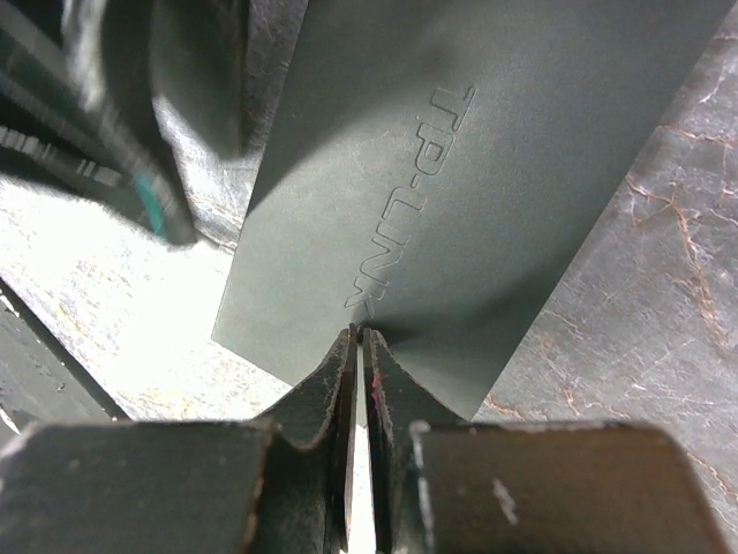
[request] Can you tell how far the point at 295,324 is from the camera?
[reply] 6.3in
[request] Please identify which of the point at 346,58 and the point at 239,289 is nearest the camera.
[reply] the point at 346,58
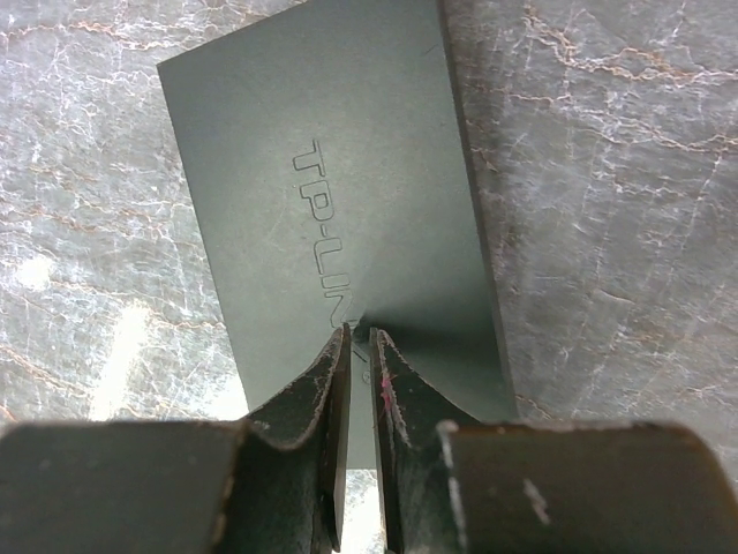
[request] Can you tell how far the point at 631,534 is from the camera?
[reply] 1.1in
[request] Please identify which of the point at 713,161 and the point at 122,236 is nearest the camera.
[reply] the point at 713,161
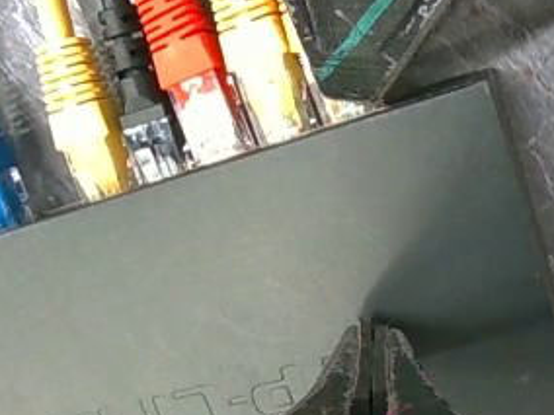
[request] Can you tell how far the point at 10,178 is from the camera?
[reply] 7.2in
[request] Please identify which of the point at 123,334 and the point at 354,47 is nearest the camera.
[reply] the point at 354,47
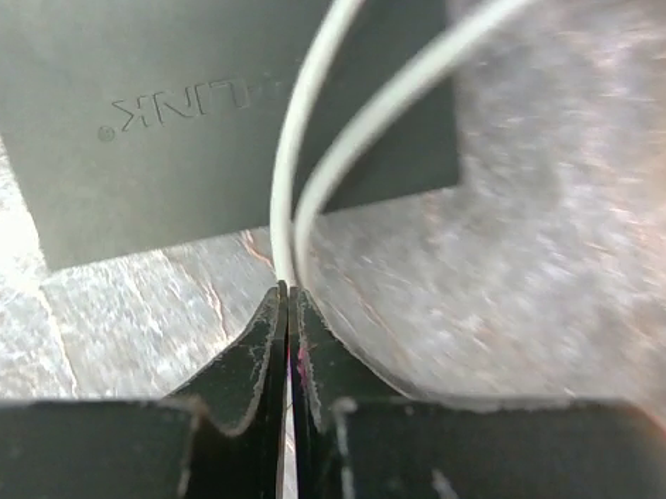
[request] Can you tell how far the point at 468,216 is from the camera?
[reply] 9.6in
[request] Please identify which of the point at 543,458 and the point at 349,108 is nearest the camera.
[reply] the point at 543,458
